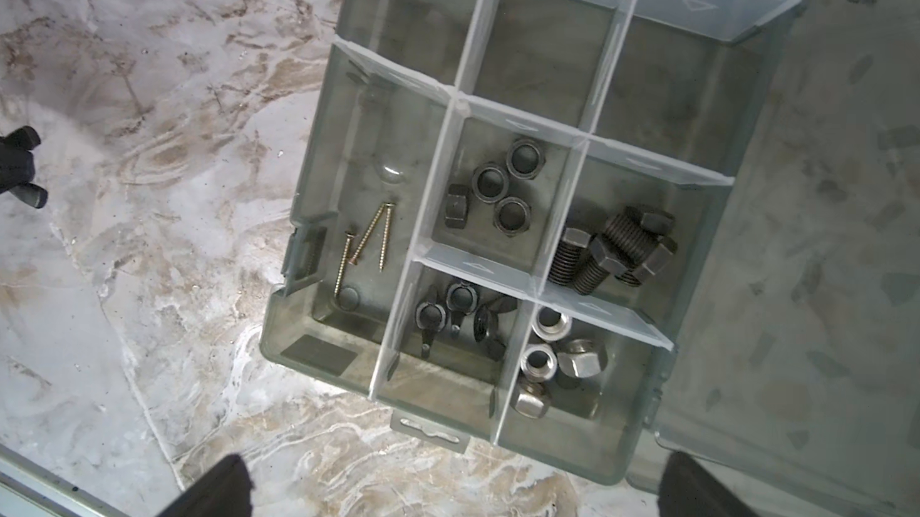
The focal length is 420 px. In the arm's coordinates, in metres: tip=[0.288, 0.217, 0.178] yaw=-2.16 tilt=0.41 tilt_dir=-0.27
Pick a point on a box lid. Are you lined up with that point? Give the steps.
Box lid: pixel (905, 189)
Going straight down, the gripper lands at: (487, 311)
Gap right in the image ≈ 0.223 m
Gap up in the image ≈ 0.065 m
Image right, in the arm's axes = (cos(yaw), sin(yaw)) = (cos(-2.16), sin(-2.16)) = (-0.556, -0.831)
Image up, in the arm's axes = (-sin(yaw), cos(yaw)) = (0.831, -0.556)
Move = gap right × image right + gap up × image up = 0.223 × (-0.556, -0.831) + 0.065 × (0.831, -0.556) = (-0.070, -0.221) m
Goal = tip + move = (0.288, 0.217) + (-0.070, -0.221) = (0.218, -0.004) m
Distance to move = √((-0.070)² + (-0.221)²) = 0.232 m
Lined up (within 0.02 m)? 0.232 ≥ 0.02, so no
